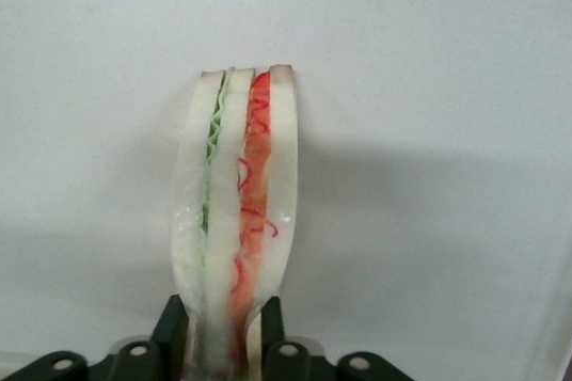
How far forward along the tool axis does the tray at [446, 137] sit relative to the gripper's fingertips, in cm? 6.5
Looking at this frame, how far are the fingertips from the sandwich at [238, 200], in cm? 4.9
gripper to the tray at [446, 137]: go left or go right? right
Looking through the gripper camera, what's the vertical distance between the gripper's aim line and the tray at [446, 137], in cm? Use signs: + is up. +6.8
